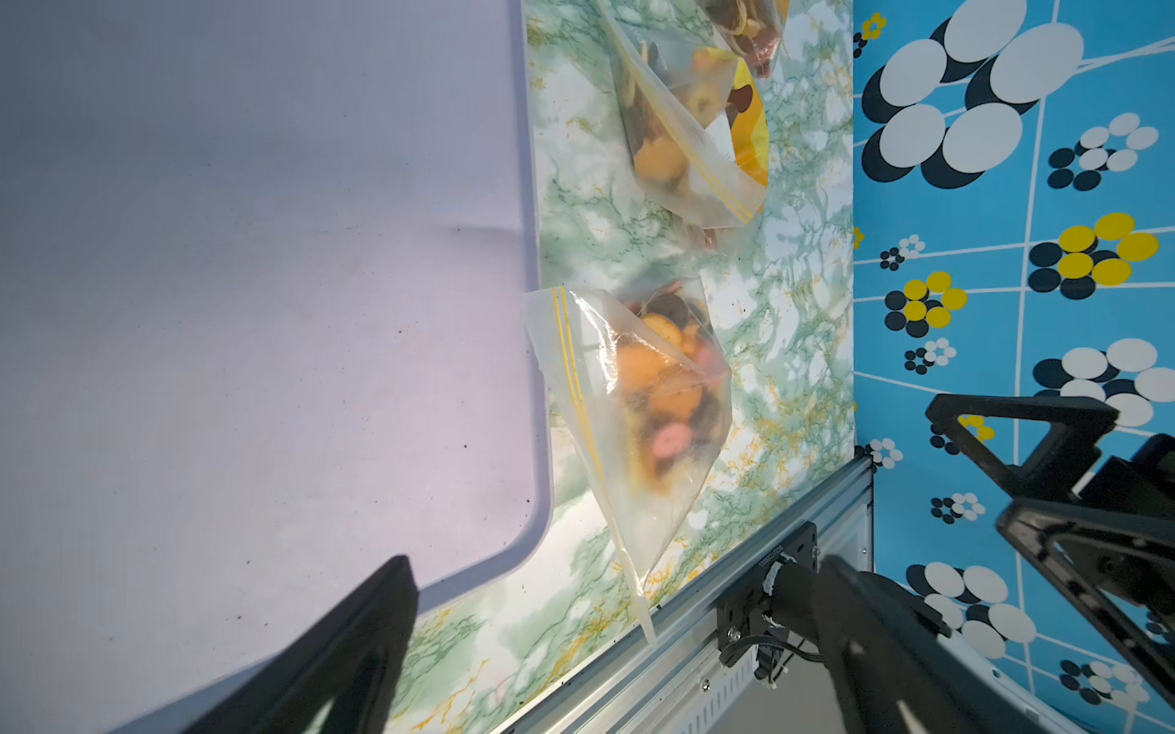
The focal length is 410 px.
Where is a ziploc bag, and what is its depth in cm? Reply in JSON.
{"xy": [663, 100], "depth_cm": 26.0}
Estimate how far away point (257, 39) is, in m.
0.180
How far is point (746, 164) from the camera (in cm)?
32.8
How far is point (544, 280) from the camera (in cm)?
27.9
